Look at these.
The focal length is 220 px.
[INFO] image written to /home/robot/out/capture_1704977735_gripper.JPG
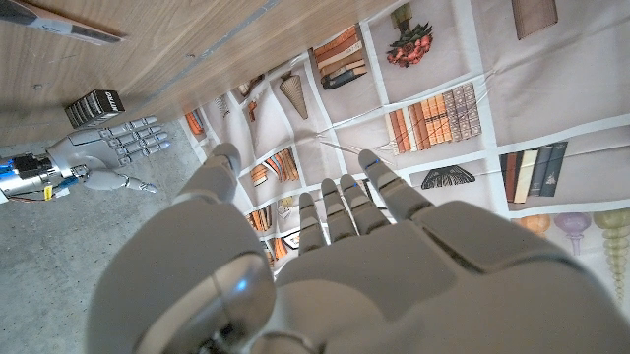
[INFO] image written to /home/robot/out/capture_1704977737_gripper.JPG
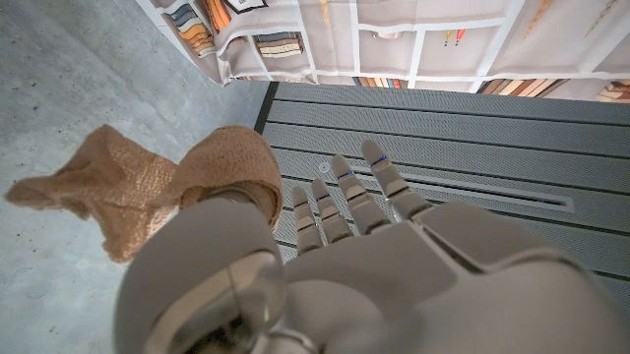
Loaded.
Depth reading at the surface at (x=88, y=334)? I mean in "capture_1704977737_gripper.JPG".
867mm.
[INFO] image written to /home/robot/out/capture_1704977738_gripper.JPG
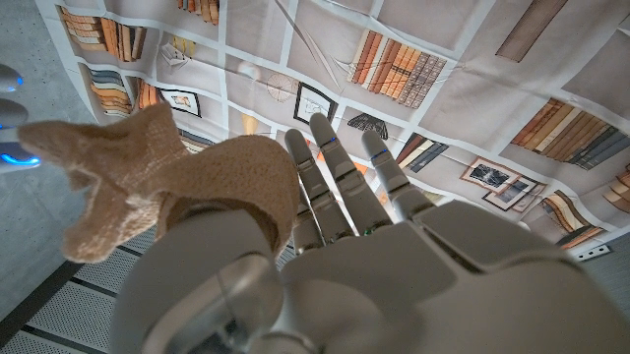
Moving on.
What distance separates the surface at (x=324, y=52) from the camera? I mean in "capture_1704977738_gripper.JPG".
502mm.
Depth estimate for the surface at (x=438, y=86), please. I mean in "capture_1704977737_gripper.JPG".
689mm.
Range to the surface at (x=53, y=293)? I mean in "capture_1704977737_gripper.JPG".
745mm.
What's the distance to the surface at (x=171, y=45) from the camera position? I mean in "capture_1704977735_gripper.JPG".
370mm.
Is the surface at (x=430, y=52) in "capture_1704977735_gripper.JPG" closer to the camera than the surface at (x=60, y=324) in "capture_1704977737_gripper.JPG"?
Yes.
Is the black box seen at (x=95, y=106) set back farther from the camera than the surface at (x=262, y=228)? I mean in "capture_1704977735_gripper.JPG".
No.
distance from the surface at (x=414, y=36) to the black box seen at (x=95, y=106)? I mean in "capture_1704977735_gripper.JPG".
690mm.
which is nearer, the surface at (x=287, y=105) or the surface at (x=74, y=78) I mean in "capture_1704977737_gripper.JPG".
The surface at (x=74, y=78).
